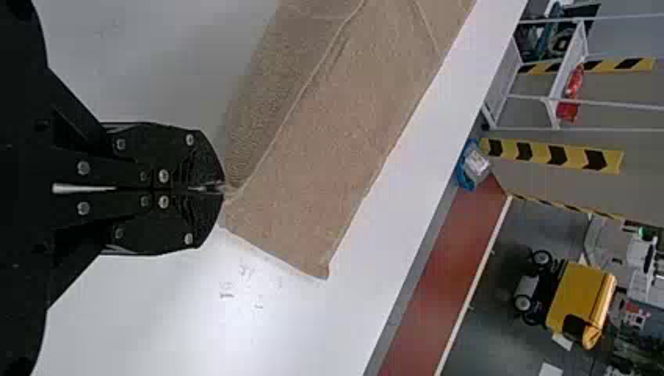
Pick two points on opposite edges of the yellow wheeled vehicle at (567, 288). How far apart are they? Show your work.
Physical size ~ 73.0 cm
Opposite edges: (551, 330), (578, 263)
Size in pixels = sqrt((578 - 551)**2 + (330 - 263)**2) = 72 px
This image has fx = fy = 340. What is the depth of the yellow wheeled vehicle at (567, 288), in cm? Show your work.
Depth = focal length * physical size / size in pixels = 340 * 73.0 / 72 = 344.7 cm
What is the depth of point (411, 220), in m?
0.581
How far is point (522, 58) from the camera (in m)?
2.458
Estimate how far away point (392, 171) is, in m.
0.522
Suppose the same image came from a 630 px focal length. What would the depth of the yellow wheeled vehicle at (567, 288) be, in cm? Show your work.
Depth = focal length * physical size / size in pixels = 630 * 73.0 / 72 = 638.8 cm
